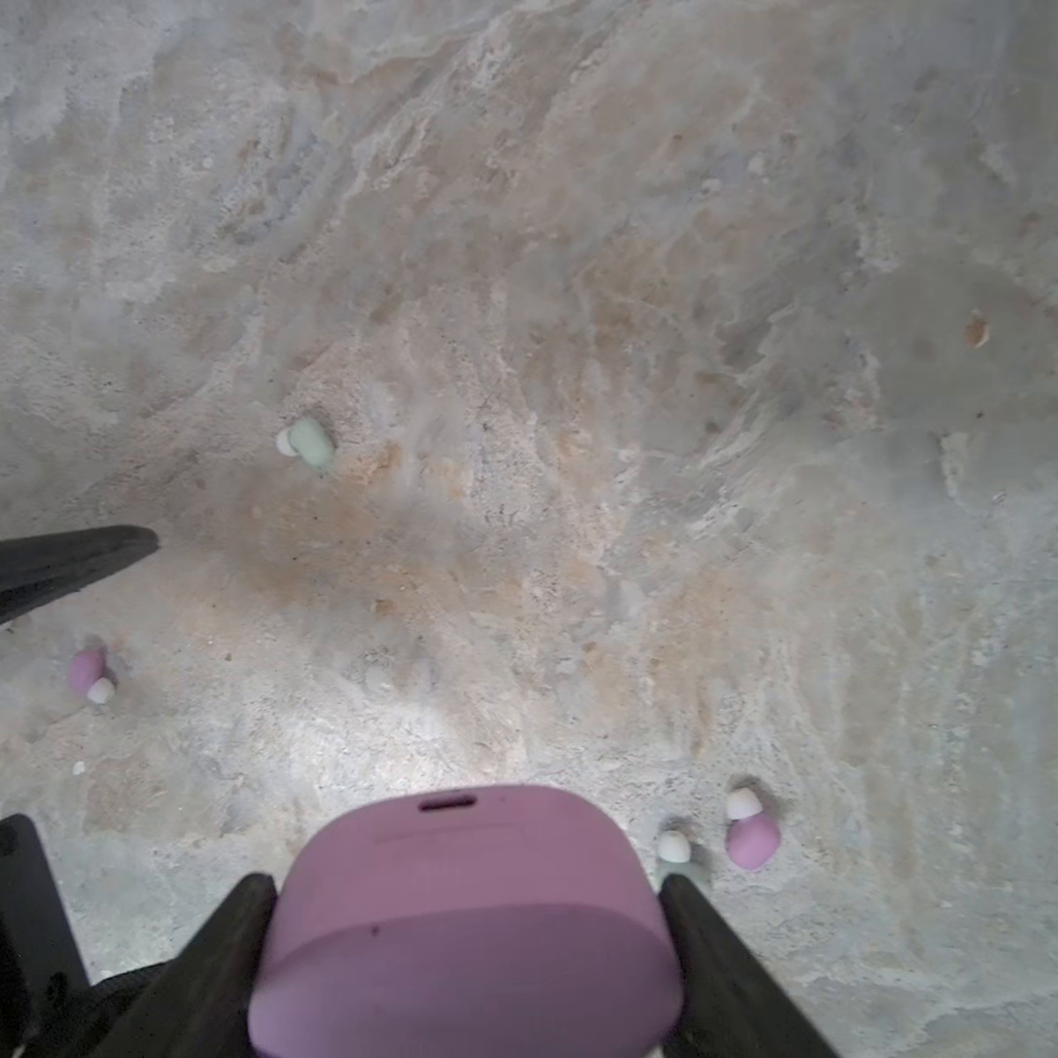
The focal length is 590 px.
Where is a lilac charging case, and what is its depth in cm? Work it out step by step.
Position in the image: (469, 927)
Opposite edges: (271, 922), (664, 922)
Span in the image = 664 - 271 = 393 px
True span ~ 5.2 cm
Distance = focal length * true span / span in the image = 590 * 5.2 / 393 = 7.8 cm
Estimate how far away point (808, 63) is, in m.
0.21
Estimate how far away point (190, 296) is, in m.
0.29
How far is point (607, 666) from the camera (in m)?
0.25
